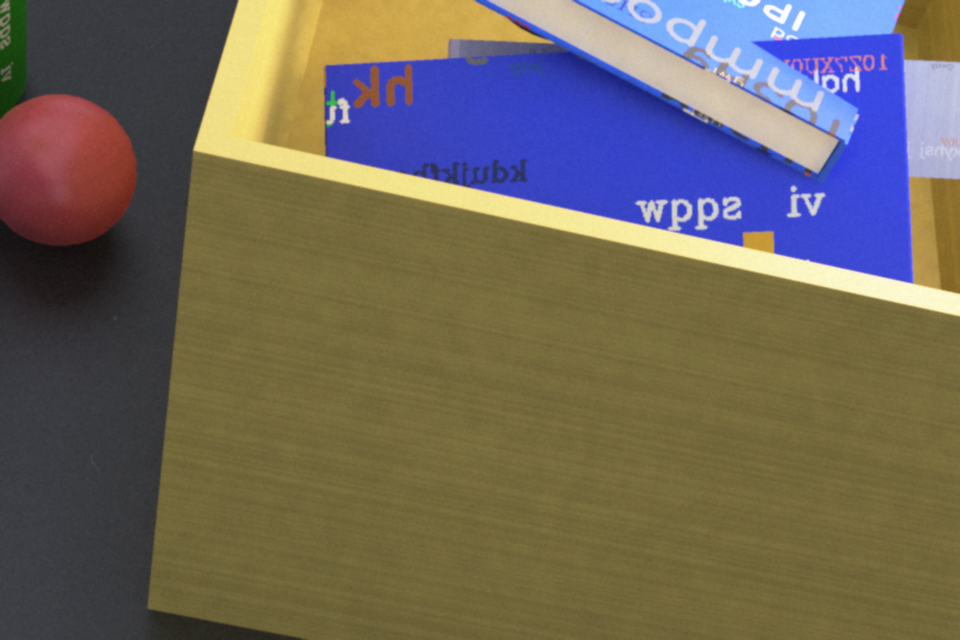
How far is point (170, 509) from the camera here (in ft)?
1.711

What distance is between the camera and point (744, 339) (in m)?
0.433

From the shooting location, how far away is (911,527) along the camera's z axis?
19.23 inches

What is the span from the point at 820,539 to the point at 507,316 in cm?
12.8

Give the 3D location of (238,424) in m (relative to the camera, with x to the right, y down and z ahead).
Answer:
(-0.068, 0.030, 0.484)

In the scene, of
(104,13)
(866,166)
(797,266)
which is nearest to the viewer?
(797,266)

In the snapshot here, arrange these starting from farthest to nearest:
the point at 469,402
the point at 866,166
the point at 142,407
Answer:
the point at 142,407, the point at 866,166, the point at 469,402

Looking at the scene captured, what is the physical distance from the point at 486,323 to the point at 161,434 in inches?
8.39

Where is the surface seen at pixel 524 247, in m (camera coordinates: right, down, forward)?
(0.011, -0.018, 0.416)

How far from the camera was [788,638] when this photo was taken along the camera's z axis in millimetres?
542

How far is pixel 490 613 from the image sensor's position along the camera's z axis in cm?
54.9

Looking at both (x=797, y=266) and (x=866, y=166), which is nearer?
(x=797, y=266)

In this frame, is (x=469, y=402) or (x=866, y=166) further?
(x=866, y=166)

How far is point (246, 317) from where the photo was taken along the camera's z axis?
447 millimetres

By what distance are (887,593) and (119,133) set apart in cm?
32.2

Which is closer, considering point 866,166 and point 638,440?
point 638,440

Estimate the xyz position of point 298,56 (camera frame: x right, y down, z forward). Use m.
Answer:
(-0.070, -0.101, 0.658)

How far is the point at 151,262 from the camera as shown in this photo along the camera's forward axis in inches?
26.04

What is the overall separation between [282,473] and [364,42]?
12.15 inches

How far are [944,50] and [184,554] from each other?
44.8cm

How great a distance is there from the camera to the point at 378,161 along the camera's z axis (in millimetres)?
531

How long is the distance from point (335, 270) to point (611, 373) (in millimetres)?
78

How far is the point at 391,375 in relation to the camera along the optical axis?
460 mm
